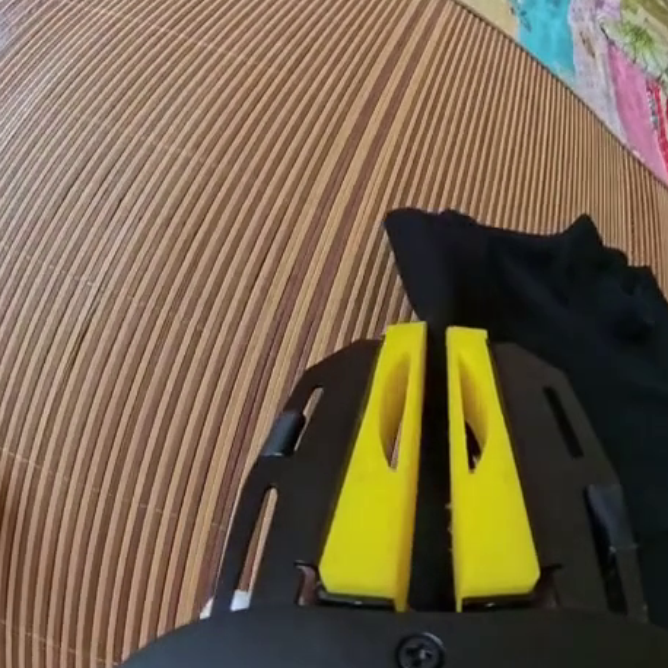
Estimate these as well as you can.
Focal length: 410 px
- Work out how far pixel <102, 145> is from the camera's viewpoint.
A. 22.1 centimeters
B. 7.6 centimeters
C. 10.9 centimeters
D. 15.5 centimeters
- A. 22.1 centimeters
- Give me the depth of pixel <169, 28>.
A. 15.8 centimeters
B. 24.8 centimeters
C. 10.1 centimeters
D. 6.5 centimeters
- B. 24.8 centimeters
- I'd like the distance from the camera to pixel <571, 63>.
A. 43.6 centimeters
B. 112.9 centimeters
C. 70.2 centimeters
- A. 43.6 centimeters
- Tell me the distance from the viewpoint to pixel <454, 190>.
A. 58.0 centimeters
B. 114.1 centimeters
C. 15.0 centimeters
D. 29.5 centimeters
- D. 29.5 centimeters
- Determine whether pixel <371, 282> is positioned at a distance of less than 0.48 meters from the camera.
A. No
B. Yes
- B. Yes
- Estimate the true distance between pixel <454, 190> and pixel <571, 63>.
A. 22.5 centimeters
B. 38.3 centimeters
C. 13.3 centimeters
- B. 38.3 centimeters
